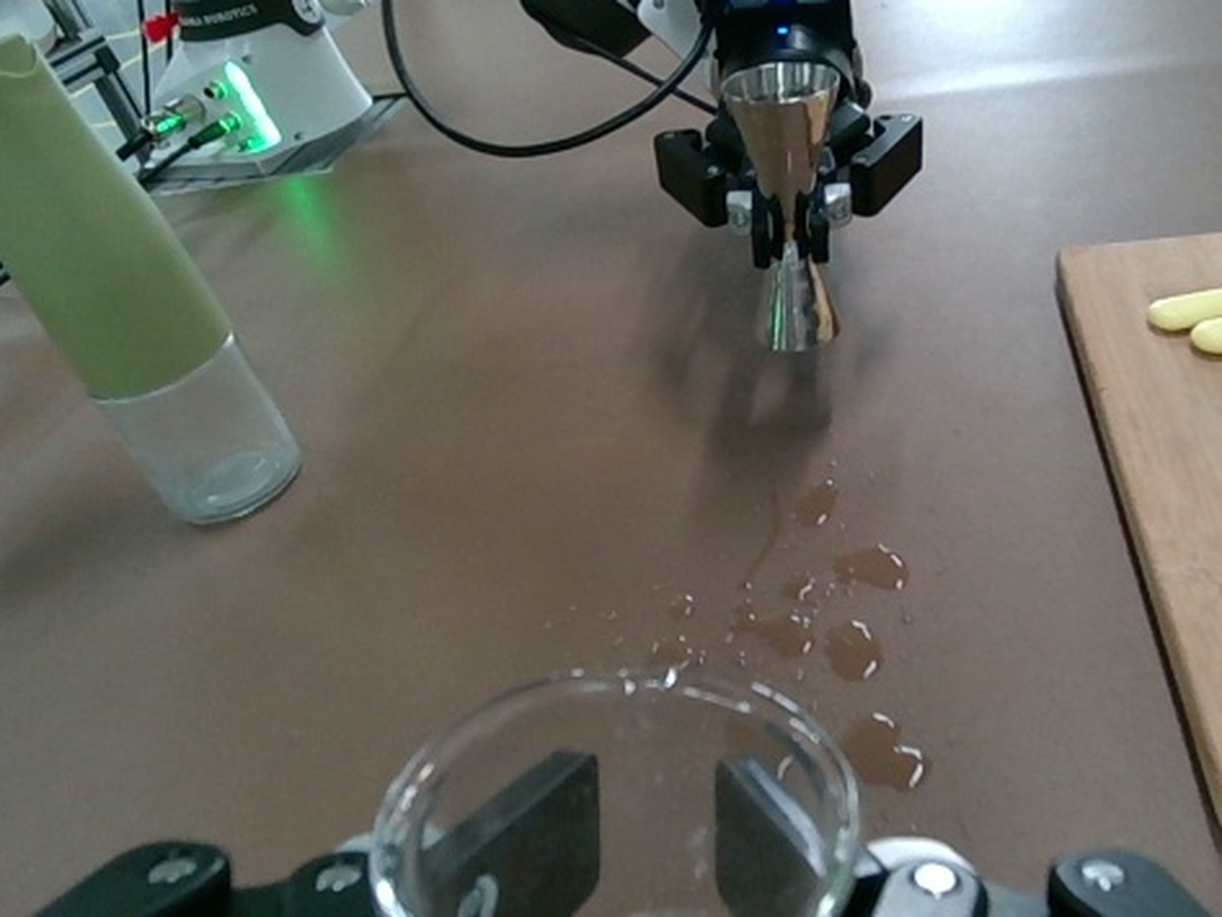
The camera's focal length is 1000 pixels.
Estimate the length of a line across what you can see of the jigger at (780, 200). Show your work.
Physical span: about 13.4 cm
Endpoints: (780, 63), (780, 350)
Apparent span = 350 - 63 = 287 px
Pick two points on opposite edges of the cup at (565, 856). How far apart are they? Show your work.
Physical span: about 5.4 cm
Endpoints: (373, 856), (856, 856)
Apparent span = 856 - 373 = 483 px
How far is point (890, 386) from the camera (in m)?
0.499
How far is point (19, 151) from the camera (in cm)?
40.5
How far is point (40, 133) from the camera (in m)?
0.408
